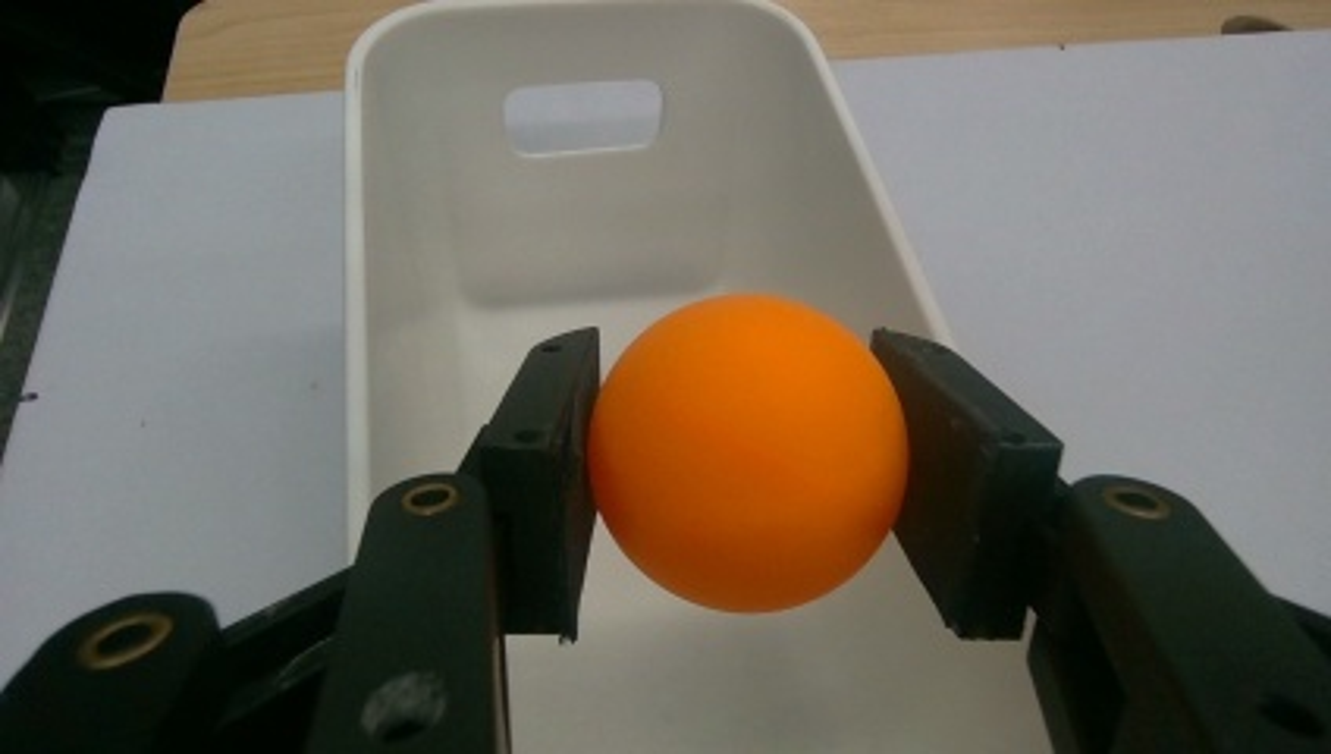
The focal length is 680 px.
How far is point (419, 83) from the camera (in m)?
0.157
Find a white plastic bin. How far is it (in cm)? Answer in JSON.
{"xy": [516, 243], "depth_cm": 20.6}
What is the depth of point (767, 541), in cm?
8.1
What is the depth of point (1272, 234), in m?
0.270
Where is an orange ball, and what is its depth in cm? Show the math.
Location: (751, 457)
Endpoints: (588, 453), (905, 453)
Size in pixels = 905 - 588 = 317 px
Real size ~ 4.1 cm
Distance = focal length * real size / size in pixels = 680 * 4.1 / 317 = 8.8 cm
